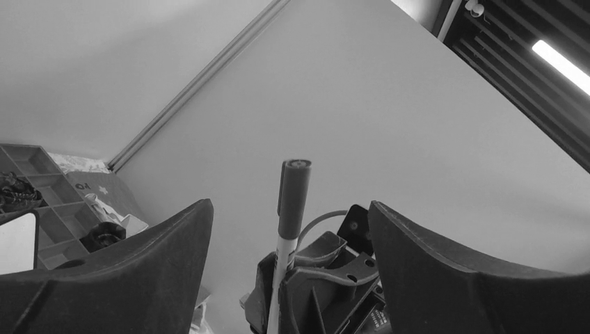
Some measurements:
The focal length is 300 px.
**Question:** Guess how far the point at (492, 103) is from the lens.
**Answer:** 726 millimeters

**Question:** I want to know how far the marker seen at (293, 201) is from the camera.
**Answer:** 127 millimeters

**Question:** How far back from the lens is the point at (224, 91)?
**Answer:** 914 millimeters

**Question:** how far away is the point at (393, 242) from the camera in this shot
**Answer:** 112 millimeters

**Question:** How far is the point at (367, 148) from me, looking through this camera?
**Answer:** 796 millimeters

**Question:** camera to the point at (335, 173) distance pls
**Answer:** 811 millimeters

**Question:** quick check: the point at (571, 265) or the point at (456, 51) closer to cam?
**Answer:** the point at (571, 265)

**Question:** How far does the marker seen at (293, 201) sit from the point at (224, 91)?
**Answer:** 855 millimeters

